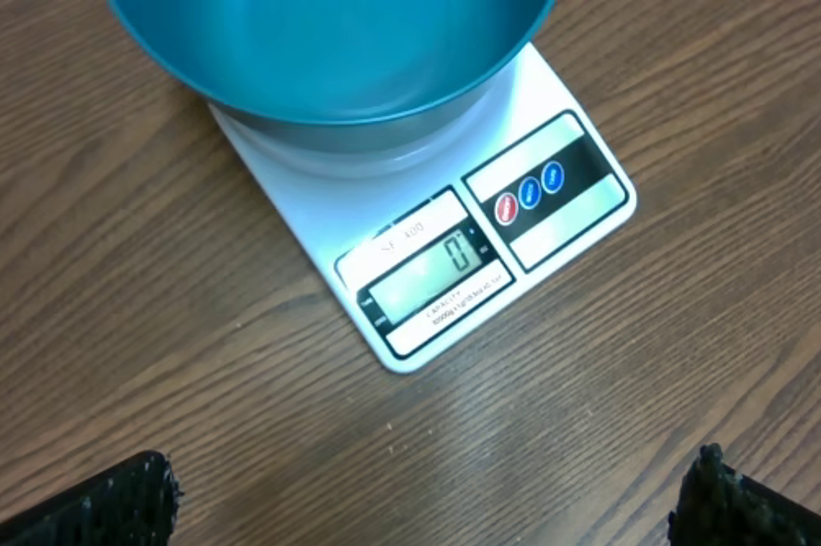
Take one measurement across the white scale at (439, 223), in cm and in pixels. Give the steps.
Real size ≈ 15.0 cm
Opposite edges: (303, 248), (555, 75)
Apparent size = √((555 − 303)² + (248 − 75)²) = 306 px
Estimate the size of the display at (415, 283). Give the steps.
Real size ≈ 5.0 cm
Opposite edges: (381, 307), (469, 245)
Apparent size = √((469 − 381)² + (307 − 245)²) = 108 px
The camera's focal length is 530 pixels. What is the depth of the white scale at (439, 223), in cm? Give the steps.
Depth = focal length × real size / apparent size = 530 × 15.0 / 306 = 26.0 cm
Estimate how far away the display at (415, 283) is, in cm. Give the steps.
Depth = focal length × real size / apparent size = 530 × 5.0 / 108 = 24.5 cm
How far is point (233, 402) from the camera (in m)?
0.250
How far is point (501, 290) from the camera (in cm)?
25.1
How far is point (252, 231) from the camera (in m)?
0.264
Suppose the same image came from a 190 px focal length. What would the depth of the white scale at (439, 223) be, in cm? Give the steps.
Depth = focal length × real size / apparent size = 190 × 15.0 / 306 = 9.3 cm
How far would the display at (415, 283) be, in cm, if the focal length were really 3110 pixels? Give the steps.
Depth = focal length × real size / apparent size = 3110 × 5.0 / 108 = 144.0 cm
